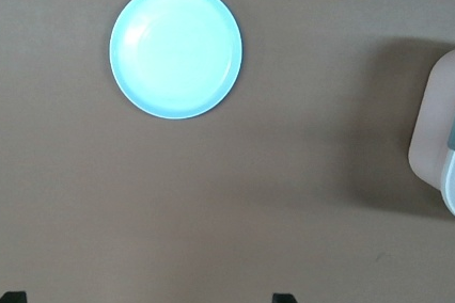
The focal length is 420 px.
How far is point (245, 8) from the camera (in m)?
0.579
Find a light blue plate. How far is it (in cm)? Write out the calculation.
Location: (175, 41)
Edges: (110, 51), (241, 51)
Size in pixels = 241 - 110 = 131 px
Real size ~ 18.5 cm
Depth = focal length * real size / size in pixels = 420 * 18.5 / 131 = 59.3 cm
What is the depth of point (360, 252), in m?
0.656
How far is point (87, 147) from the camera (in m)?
0.632
